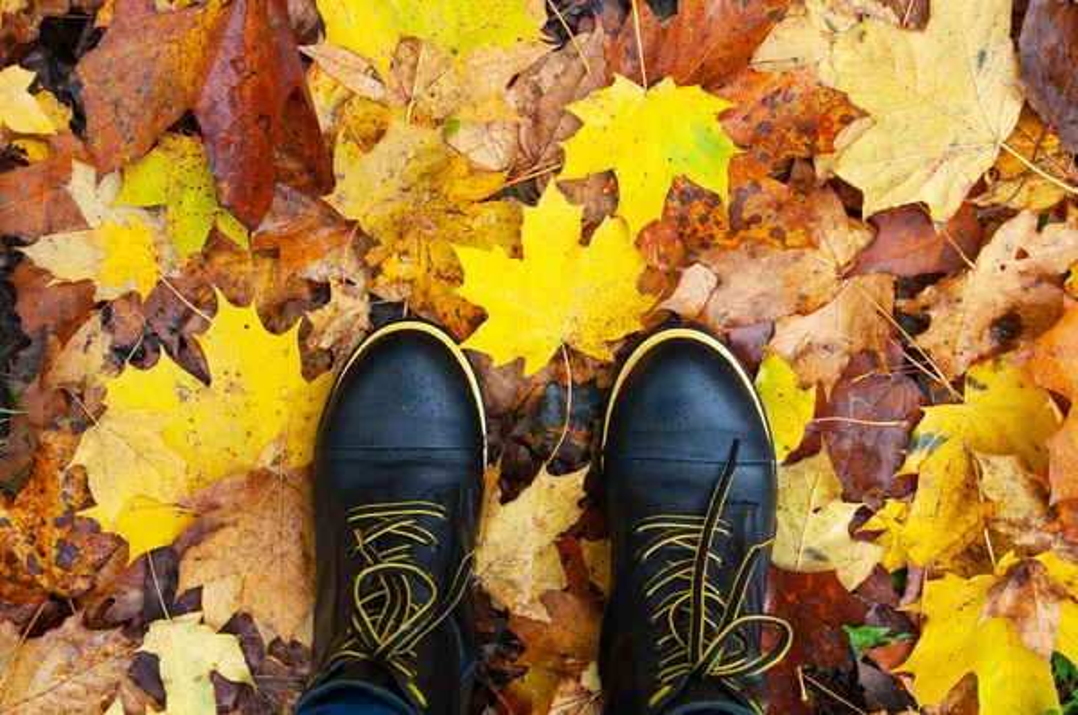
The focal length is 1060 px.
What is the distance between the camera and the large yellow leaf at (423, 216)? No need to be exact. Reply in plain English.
Looks like 62 centimeters.
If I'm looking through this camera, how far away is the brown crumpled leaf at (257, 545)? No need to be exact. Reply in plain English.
The brown crumpled leaf at (257, 545) sits about 64 centimeters away.
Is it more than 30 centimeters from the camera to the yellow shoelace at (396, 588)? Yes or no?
yes
